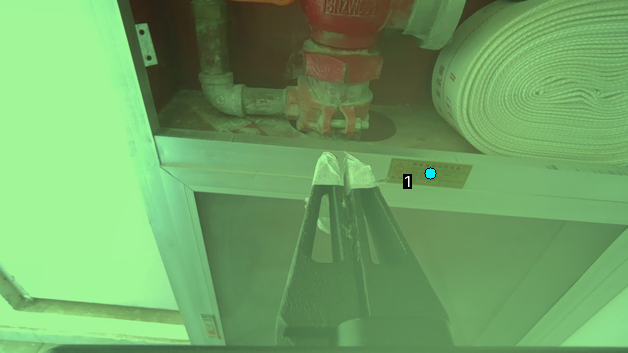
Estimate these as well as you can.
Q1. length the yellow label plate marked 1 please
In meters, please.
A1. about 0.095 meters

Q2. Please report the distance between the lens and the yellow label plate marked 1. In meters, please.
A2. about 0.372 meters

